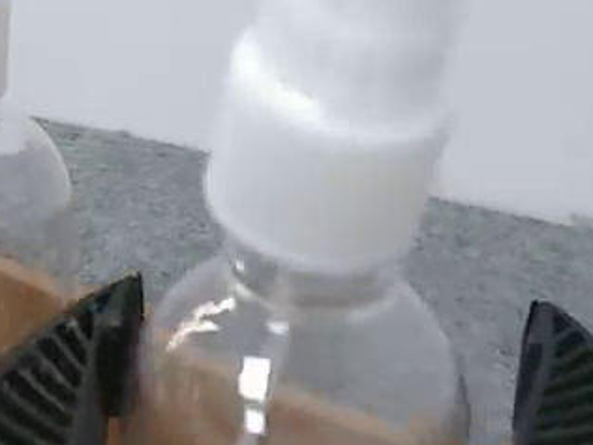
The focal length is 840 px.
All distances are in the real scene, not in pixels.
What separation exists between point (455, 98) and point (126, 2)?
0.144m

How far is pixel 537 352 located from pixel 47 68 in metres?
0.314

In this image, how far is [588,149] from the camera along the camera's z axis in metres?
0.339

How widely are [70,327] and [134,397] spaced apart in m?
0.013

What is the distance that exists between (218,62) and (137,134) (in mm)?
54

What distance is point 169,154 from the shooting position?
0.369m

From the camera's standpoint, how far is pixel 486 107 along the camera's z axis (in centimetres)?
33.9

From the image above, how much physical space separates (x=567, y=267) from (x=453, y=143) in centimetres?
6.6

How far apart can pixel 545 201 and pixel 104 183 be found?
0.179m

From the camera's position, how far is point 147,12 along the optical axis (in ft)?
1.157

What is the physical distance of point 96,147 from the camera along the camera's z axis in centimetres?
36.9

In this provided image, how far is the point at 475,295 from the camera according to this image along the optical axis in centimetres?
29.7

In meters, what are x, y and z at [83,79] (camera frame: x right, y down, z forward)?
(-0.097, -0.064, 0.375)

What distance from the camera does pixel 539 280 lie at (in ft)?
1.020

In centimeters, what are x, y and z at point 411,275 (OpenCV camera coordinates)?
(4.0, 1.8, 30.3)

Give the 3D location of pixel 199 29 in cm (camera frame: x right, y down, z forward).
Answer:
(-4.1, -8.2, 35.1)

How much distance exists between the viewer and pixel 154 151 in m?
0.372

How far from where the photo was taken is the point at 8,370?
103 mm
